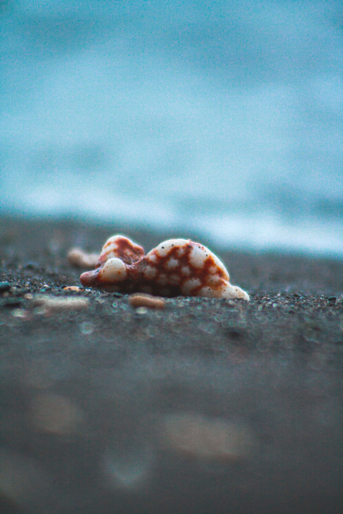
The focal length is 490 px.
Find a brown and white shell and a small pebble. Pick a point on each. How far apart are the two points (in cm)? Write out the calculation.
Brown and white shell: at (161, 270), depth ≈ 16.3 cm
Small pebble: at (206, 436), depth ≈ 8.9 cm
Gap in the image plane ≈ 3.0 cm
Depth gap = 16.3 - 8.9 = 7.4 cm
Straight-line distance = √(gap in the image plane² + depth gap²) = √(3.0² + 7.4²) = 8.0 cm
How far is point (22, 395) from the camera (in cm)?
9.5
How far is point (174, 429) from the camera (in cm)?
9.0
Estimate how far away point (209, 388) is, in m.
0.101
